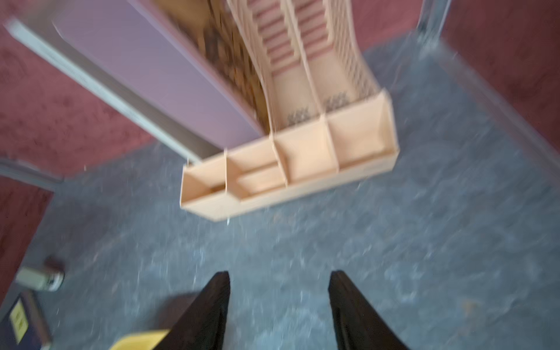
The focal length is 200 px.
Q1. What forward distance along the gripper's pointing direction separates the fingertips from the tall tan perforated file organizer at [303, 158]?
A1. approx. 24.5cm

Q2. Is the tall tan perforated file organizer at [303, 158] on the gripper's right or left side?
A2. right

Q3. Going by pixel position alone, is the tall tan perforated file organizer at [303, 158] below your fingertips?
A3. no

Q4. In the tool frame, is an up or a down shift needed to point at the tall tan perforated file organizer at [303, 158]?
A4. down

